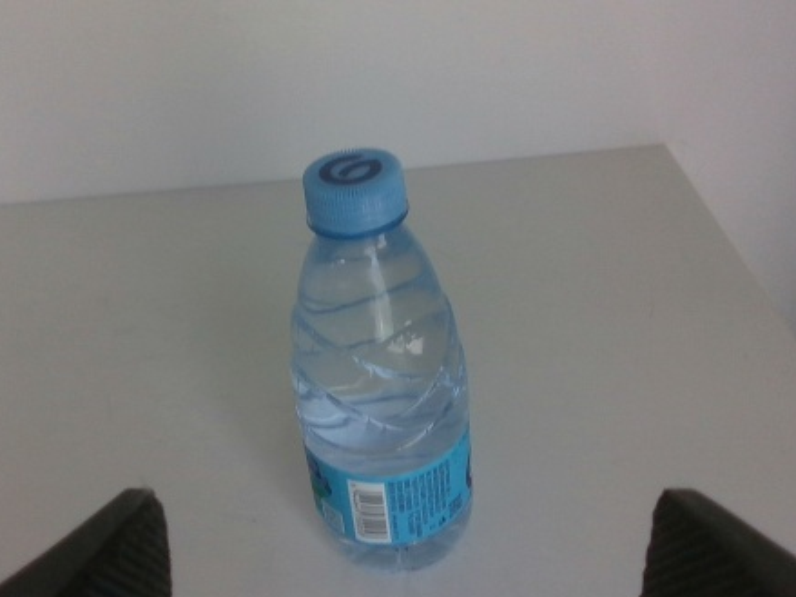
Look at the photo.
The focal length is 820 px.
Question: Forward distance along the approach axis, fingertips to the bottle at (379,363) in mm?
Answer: 144 mm

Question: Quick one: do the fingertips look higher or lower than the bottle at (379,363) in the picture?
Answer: lower

